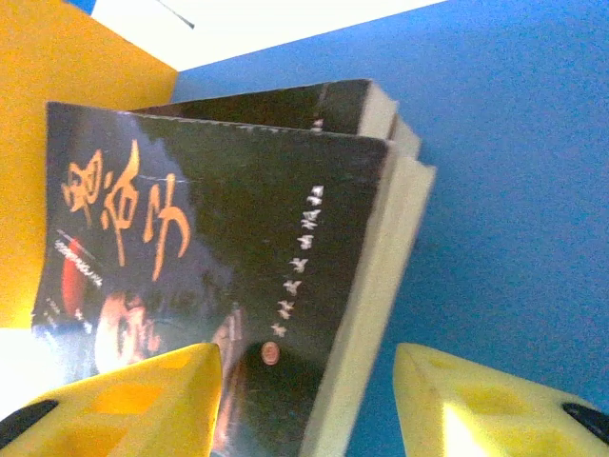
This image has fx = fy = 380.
The camera sees the spot at pixel x=543, y=159 at a depth of 4 inches.
Measured in 3D, the distance from the spot at pixel x=251, y=443 to the spot at pixel x=106, y=259 is 4 inches.
The photo places the spot at pixel x=251, y=443 at a depth of 4 inches.
